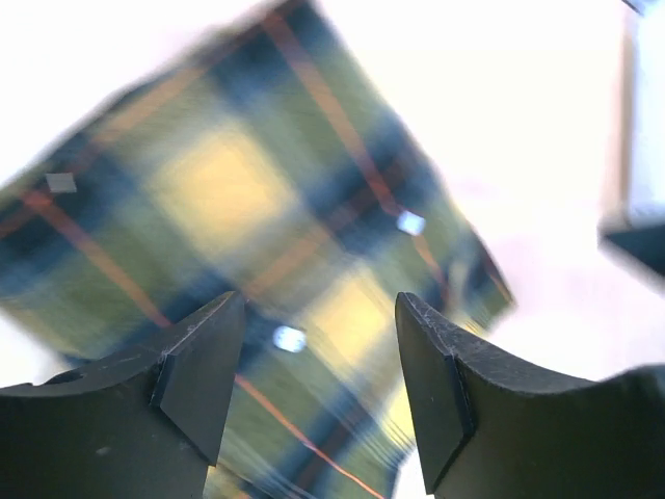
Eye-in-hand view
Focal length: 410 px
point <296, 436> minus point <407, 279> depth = -2 inches
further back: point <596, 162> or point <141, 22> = point <596, 162>
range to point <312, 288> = 11 inches
